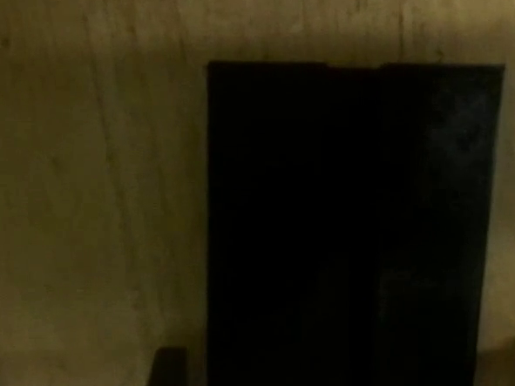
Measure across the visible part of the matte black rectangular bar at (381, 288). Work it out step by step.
Real size ≈ 6.3 cm
Opposite edges: (208, 287), (480, 290)
Size in pixels = √((480 − 208)² + (290 − 287)²) = 272 px
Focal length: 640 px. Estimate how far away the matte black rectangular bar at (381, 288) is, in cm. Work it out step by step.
Depth = focal length × real size / size in pixels = 640 × 6.3 / 272 = 14.8 cm
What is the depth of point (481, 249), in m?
0.145
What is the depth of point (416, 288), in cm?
14.7
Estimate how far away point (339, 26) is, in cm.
14.6
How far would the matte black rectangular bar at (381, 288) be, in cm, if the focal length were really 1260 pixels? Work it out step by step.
Depth = focal length × real size / size in pixels = 1260 × 6.3 / 272 = 29.2 cm
